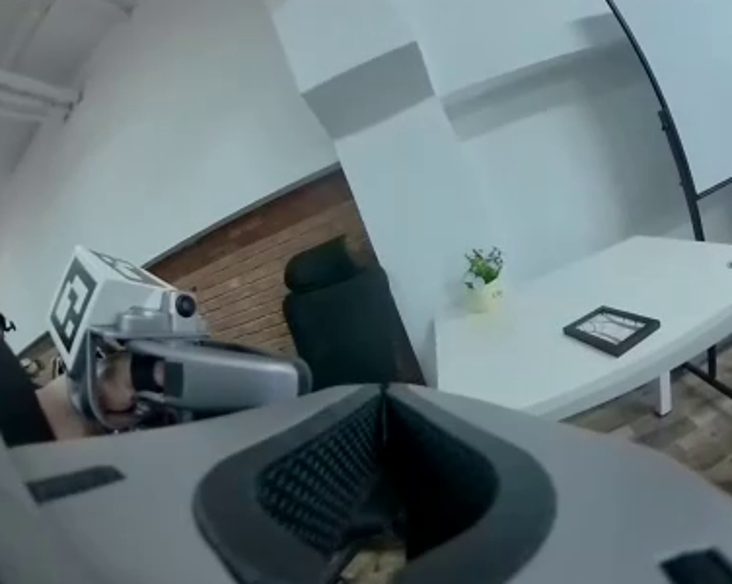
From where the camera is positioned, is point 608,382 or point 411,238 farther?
point 411,238

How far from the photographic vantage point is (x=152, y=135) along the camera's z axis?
1219 mm

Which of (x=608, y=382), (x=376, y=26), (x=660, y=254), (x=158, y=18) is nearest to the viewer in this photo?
(x=608, y=382)

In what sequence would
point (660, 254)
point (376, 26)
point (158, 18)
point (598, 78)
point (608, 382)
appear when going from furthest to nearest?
point (158, 18)
point (598, 78)
point (376, 26)
point (660, 254)
point (608, 382)

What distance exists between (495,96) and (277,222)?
1098 millimetres

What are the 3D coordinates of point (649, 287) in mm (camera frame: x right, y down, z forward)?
(634, 12, 496)

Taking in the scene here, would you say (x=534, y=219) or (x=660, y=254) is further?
(x=534, y=219)

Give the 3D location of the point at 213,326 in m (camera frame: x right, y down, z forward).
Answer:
(-0.832, 0.200, 1.536)

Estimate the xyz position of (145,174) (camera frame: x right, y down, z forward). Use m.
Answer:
(-1.177, -0.575, 1.278)

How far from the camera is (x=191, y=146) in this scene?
117.6 centimetres

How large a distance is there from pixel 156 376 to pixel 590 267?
103.0 cm

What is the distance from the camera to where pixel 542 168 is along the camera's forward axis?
97.3 centimetres

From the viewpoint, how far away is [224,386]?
5.72 inches

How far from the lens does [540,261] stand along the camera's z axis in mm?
1063

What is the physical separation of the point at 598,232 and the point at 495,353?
2.796ft

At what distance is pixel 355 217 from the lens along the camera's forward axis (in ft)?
4.013

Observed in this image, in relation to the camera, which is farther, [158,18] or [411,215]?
[158,18]

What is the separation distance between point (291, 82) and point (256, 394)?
1274 mm

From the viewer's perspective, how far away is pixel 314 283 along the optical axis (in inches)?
45.77

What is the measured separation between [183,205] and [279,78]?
2.412 ft

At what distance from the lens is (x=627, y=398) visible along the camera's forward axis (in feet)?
3.438

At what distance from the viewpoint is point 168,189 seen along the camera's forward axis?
125.8 centimetres

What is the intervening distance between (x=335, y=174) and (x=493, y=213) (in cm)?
68.0
